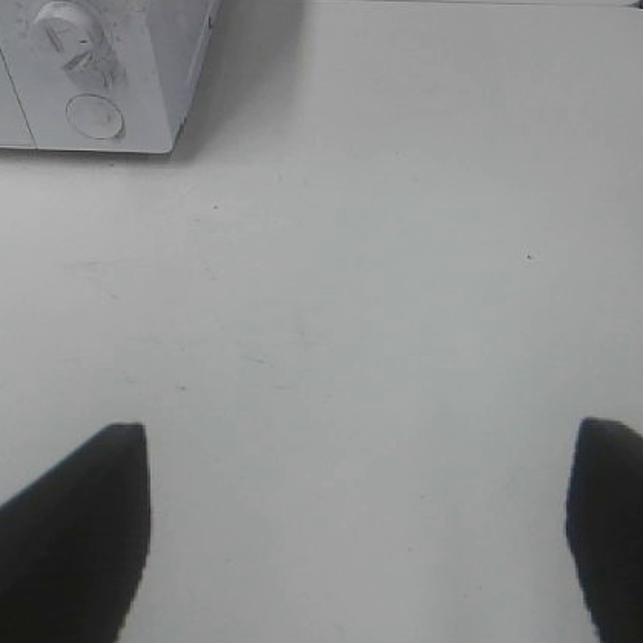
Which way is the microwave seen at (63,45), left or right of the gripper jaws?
Left
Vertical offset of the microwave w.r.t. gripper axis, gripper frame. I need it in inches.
Up 1.5 inches
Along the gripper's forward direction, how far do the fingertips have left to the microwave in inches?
14.4 inches
